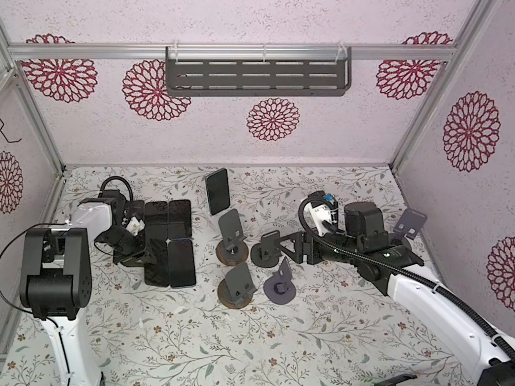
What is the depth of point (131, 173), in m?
1.22
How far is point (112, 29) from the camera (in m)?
0.92
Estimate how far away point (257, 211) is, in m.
1.12
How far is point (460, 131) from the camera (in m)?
0.98
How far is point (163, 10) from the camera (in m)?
0.88
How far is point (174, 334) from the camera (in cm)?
87.2
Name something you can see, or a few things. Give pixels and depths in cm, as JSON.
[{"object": "blue case phone", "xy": [179, 216], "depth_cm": 110.1}, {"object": "rear black phone", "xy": [217, 184], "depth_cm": 100.5}, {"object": "grey stand", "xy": [266, 254], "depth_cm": 96.3}, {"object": "wooden round stand", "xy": [236, 290], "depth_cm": 87.5}, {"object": "grey round stand", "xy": [408, 225], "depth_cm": 98.2}]
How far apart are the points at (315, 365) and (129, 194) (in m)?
0.64
